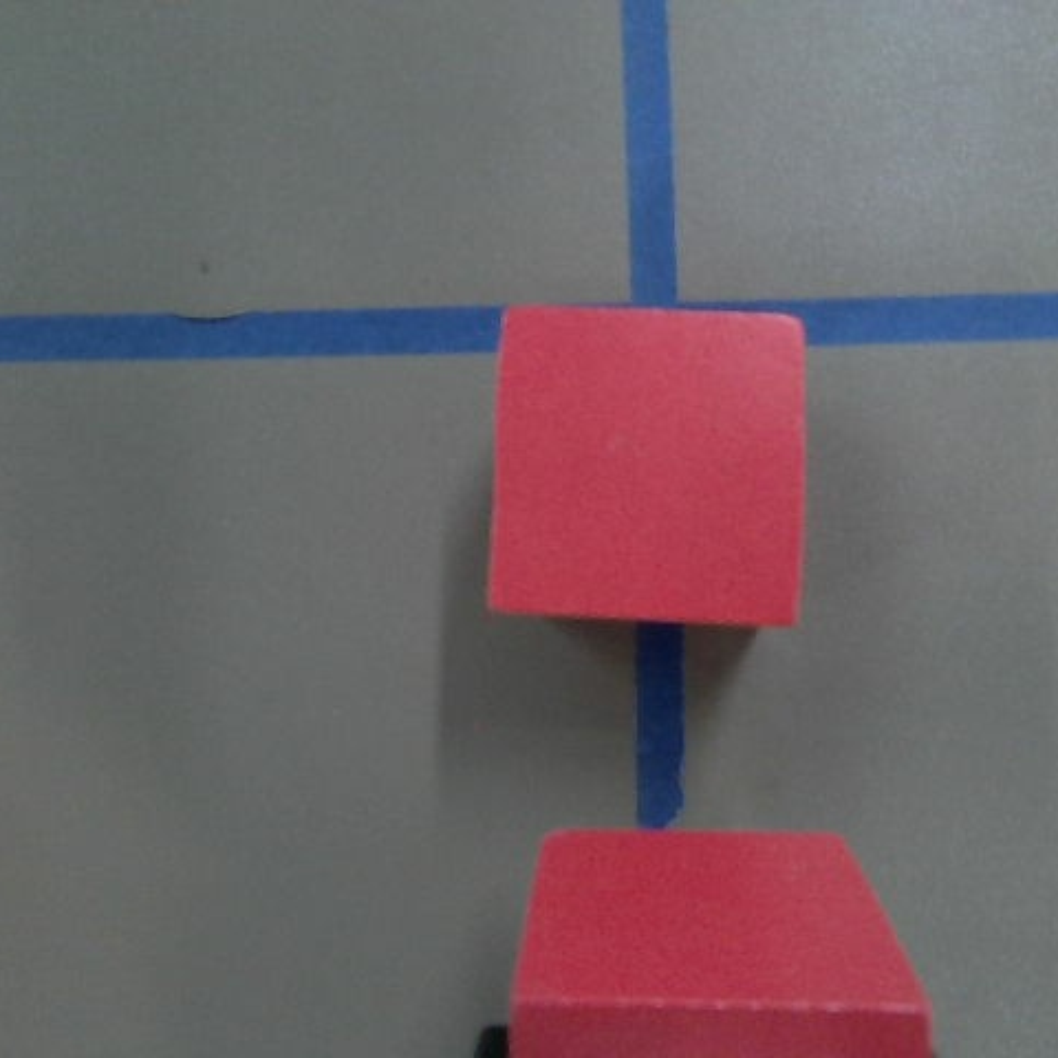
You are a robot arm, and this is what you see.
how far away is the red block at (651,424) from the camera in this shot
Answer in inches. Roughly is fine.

7 inches.

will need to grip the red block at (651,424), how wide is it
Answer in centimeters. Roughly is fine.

5 centimeters.

